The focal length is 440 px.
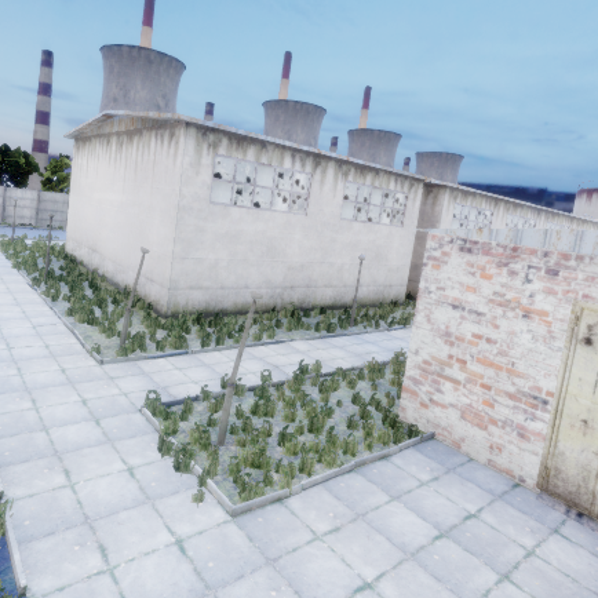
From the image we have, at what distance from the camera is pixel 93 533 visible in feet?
22.1

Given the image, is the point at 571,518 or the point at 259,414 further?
the point at 259,414

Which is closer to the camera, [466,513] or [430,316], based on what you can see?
[466,513]

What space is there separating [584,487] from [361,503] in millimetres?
4392

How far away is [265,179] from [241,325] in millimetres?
23919

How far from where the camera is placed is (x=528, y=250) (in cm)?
976

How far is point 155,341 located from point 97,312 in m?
4.14

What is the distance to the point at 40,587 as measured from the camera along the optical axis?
5780 millimetres

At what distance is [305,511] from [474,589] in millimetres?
2681

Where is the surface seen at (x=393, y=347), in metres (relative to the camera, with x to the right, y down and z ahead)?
(3.84, 1.91, 18.97)

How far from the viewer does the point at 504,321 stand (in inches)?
402

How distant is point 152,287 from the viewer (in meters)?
18.7

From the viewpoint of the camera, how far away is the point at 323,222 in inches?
883

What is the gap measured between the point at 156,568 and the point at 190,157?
14090 millimetres

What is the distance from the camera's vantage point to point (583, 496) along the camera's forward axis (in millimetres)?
9394

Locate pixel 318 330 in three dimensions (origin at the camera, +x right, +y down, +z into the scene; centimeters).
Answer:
(80, 124, 1946)

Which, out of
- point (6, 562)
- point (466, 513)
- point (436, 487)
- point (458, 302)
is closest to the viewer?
point (6, 562)

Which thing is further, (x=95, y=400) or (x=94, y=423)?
(x=95, y=400)

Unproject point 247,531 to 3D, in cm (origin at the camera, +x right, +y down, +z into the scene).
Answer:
(-85, 363, 741)

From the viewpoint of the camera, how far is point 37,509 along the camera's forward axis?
7000 mm

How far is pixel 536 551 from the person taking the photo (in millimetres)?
8225

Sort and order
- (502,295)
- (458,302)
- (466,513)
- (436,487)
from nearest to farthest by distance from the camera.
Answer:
1. (466,513)
2. (436,487)
3. (502,295)
4. (458,302)

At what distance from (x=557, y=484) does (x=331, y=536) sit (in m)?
5.06
